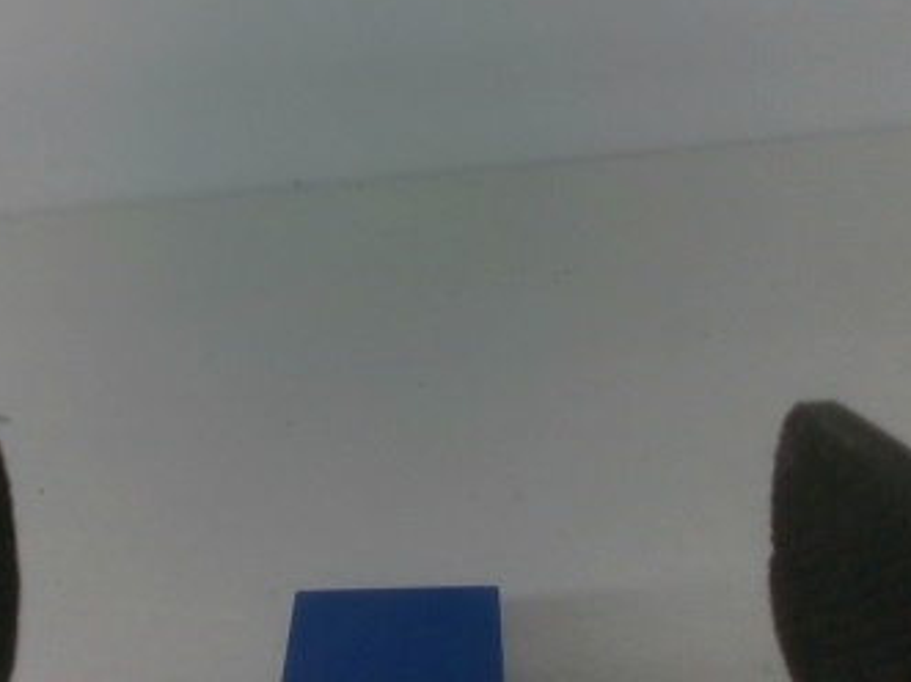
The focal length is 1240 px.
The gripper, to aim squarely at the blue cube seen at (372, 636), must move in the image down.
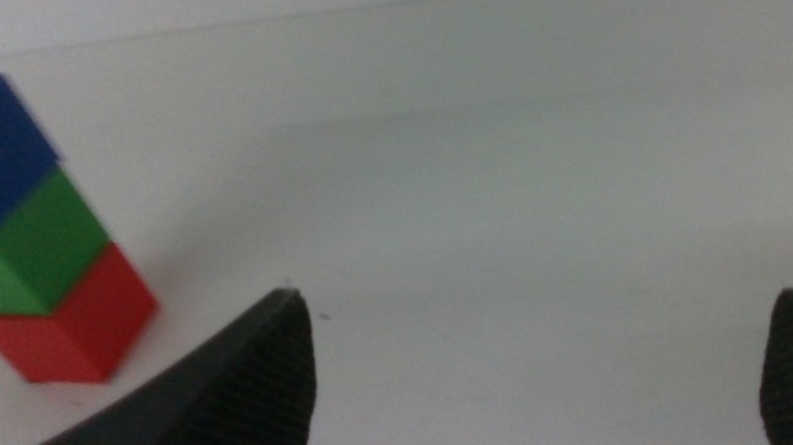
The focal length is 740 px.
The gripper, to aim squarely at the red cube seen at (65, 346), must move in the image down.
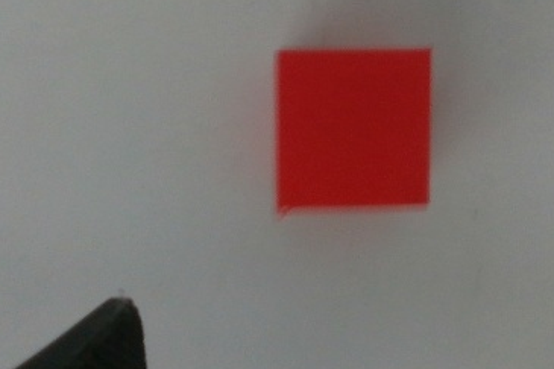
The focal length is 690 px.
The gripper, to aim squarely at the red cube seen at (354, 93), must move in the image up.
